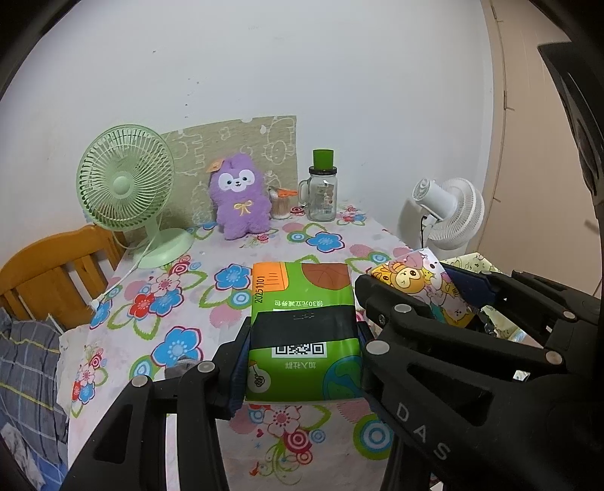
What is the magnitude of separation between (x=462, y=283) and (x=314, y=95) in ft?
2.14

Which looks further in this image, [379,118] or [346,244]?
[379,118]

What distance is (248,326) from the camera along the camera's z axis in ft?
0.34

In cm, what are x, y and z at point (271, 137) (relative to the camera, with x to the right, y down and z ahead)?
(-9.2, -35.0, 57.3)

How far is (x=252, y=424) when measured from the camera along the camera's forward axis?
0.678 feet

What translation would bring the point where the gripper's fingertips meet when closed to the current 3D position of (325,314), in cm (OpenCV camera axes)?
(1.0, -1.1, -2.6)

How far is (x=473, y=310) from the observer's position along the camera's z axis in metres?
0.11

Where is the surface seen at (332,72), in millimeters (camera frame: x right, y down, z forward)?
(81, -560, 507)

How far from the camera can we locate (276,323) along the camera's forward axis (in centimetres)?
10.1

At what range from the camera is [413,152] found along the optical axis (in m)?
0.74

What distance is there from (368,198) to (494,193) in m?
0.78

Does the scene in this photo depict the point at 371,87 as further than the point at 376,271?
Yes

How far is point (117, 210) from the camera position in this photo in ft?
1.06

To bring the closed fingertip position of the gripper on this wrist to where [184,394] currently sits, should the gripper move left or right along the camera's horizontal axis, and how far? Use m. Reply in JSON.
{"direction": "left", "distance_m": 0.039}

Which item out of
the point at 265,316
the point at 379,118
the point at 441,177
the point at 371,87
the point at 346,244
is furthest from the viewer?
the point at 441,177

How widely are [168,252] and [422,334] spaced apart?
21.21 inches

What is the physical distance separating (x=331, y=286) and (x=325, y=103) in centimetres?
65.6

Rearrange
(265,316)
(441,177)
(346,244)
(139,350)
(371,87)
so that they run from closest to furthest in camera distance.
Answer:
1. (265,316)
2. (139,350)
3. (346,244)
4. (371,87)
5. (441,177)

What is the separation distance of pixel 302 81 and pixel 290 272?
641 mm

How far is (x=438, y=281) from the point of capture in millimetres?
117

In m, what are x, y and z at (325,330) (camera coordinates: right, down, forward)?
(0.009, 0.029, 0.100)

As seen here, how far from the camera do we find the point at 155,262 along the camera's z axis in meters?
0.45

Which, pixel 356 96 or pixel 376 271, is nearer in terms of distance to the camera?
pixel 376 271

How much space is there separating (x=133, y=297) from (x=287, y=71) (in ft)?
2.20

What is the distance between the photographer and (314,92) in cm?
53.2

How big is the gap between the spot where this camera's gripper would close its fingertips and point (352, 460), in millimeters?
176

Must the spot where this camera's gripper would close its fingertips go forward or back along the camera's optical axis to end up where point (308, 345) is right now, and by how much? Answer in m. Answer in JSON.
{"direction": "back", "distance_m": 0.035}
